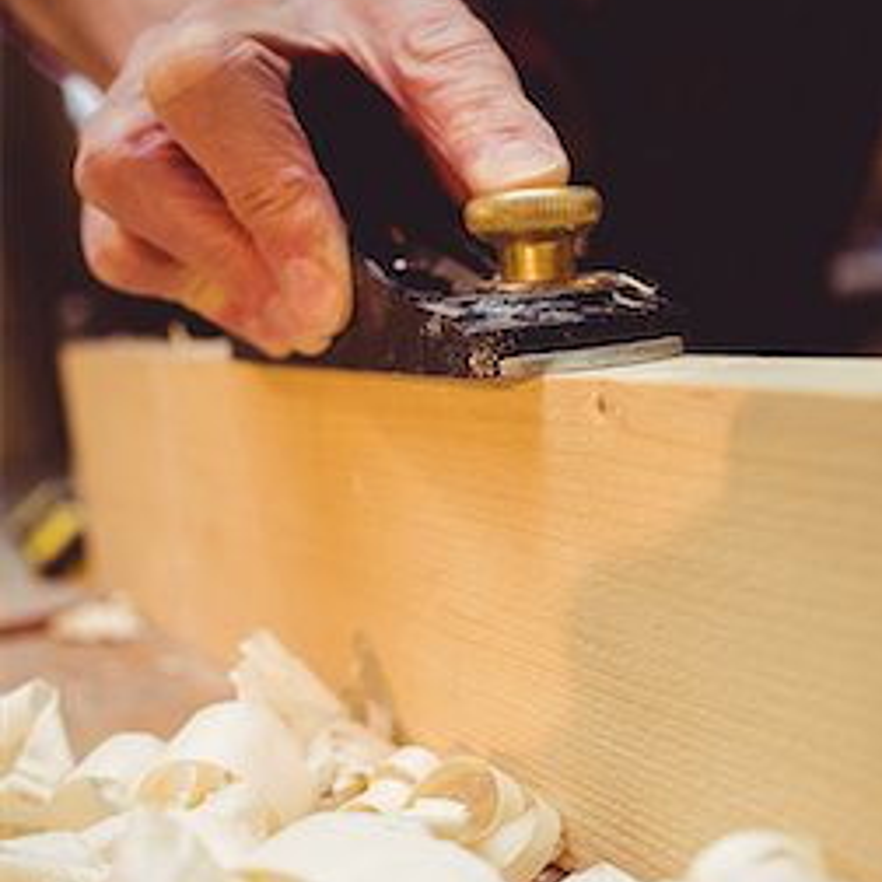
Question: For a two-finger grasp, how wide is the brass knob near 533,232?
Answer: ~2.8 cm

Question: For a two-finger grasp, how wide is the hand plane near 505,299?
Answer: ~4.1 cm

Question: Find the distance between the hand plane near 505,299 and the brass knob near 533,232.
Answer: ~1.6 cm

